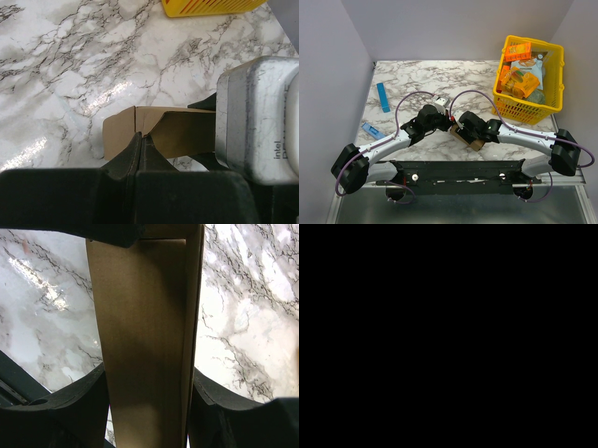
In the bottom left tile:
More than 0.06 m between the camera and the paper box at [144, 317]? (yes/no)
Yes
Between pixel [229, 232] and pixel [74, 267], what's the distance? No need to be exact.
Roughly 17 cm
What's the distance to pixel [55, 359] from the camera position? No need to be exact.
Roughly 22 cm
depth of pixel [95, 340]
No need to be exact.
Roughly 22 cm
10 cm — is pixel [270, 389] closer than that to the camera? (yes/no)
No
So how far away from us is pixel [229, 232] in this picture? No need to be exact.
Roughly 21 cm
